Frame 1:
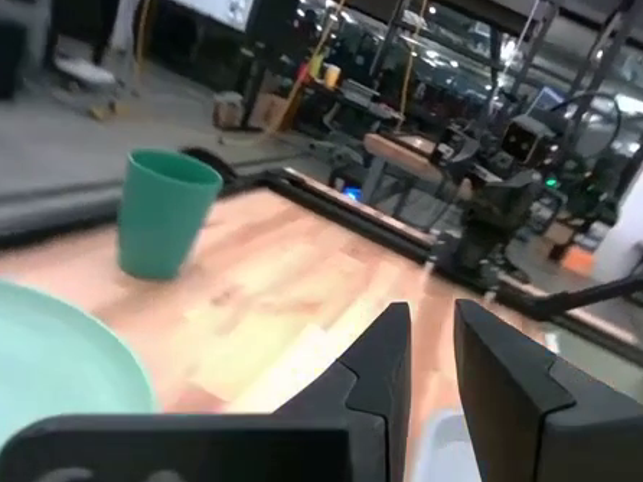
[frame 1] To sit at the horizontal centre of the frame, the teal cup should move right.
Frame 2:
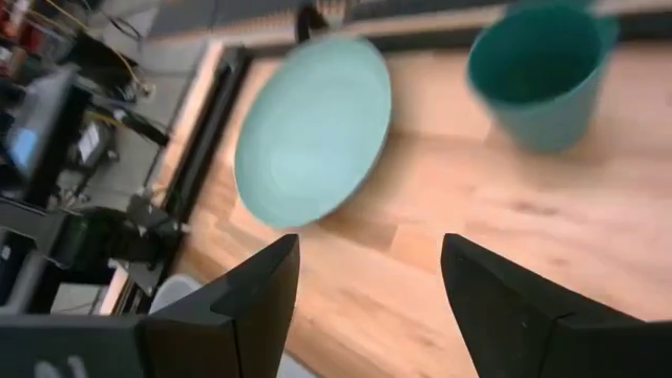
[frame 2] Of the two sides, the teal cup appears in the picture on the right.
